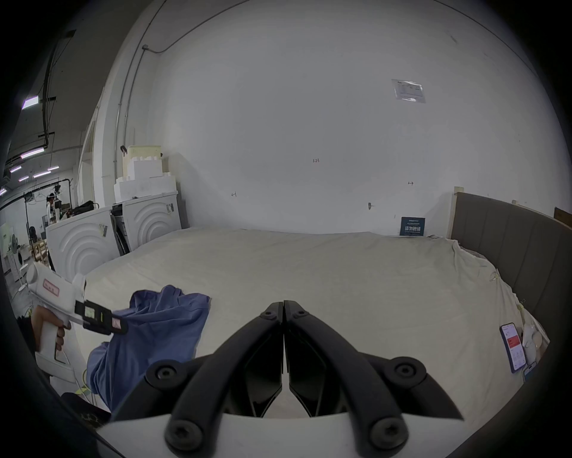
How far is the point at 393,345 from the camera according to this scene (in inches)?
10.24

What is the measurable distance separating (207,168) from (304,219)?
3.018 feet

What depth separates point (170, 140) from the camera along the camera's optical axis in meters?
1.36

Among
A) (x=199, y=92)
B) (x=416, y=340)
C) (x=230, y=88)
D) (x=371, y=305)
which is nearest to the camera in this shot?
(x=416, y=340)

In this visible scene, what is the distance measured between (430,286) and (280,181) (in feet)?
3.32

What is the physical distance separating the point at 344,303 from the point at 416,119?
3.727 ft

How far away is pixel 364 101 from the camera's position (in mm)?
784

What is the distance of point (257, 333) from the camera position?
6.8cm

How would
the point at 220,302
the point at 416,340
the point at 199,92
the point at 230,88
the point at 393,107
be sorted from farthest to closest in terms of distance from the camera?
the point at 199,92, the point at 230,88, the point at 393,107, the point at 220,302, the point at 416,340

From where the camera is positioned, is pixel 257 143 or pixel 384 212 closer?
pixel 384 212

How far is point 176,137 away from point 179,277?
5.006ft

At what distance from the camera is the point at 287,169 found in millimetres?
1076

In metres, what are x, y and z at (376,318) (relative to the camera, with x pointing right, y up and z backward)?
(0.225, -0.223, -0.348)

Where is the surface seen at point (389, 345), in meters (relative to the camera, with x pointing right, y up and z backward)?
(0.223, -0.250, -0.265)

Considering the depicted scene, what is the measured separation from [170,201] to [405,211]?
182.2 centimetres

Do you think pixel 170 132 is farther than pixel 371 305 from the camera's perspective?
Yes

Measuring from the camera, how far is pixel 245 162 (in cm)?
115.8

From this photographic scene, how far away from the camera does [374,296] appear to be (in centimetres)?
42.7

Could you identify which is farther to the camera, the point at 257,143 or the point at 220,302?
the point at 257,143

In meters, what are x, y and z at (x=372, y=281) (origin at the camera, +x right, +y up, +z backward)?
(0.286, -0.173, -0.497)

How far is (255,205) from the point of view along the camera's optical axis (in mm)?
1224

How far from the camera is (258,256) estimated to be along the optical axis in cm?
74.4

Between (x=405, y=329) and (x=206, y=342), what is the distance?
46.7cm
